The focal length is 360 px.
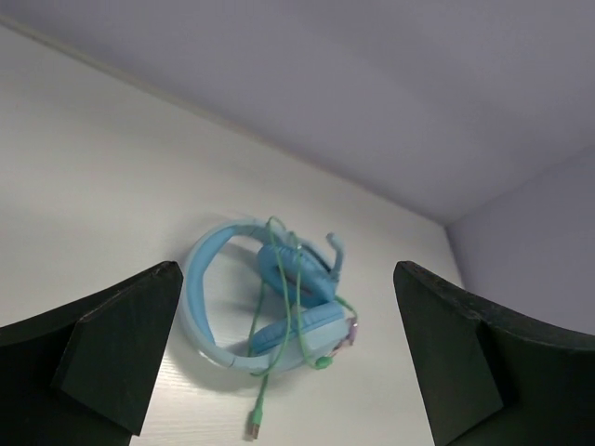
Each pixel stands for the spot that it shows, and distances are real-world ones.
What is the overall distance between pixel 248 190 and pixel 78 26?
31.5cm

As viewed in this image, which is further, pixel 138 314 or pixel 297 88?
pixel 297 88

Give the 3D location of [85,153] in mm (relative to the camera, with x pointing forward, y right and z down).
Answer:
(436, -259, -90)

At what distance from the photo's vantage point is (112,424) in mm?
97

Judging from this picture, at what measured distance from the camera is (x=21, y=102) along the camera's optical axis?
16.53 inches

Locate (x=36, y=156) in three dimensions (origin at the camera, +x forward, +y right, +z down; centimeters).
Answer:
(39.8, -29.2, -7.9)

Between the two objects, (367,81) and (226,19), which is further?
(367,81)

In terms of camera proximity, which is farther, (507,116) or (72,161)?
(507,116)

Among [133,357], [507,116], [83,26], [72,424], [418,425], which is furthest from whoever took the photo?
[507,116]

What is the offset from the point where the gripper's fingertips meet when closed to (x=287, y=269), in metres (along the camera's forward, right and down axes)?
(0.294, -0.009, 0.035)

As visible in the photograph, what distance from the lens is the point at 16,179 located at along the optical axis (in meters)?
0.37

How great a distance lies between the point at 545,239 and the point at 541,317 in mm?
159

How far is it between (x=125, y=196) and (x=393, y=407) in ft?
1.54

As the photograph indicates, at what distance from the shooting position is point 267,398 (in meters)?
0.42

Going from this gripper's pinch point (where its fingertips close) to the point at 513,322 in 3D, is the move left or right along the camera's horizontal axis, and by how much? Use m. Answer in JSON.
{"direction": "right", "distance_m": 0.054}

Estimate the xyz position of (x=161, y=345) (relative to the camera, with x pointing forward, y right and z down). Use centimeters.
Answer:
(13.1, -5.0, 4.2)

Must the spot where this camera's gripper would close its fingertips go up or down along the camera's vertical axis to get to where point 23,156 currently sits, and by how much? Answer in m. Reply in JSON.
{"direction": "up", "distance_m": 0.094}

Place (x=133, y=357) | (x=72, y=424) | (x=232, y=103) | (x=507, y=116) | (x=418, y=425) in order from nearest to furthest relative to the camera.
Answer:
(x=72, y=424) < (x=133, y=357) < (x=418, y=425) < (x=232, y=103) < (x=507, y=116)

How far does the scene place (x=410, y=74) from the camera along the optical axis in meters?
0.57

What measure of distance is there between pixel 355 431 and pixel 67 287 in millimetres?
383

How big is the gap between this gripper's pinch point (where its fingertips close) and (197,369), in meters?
0.29

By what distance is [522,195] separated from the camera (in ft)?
2.64

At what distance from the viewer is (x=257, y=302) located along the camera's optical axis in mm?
479

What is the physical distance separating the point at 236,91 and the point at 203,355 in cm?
40.4

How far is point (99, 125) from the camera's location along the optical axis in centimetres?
46.7

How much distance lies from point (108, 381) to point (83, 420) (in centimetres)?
1.1

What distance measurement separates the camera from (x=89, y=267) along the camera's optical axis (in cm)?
37.5
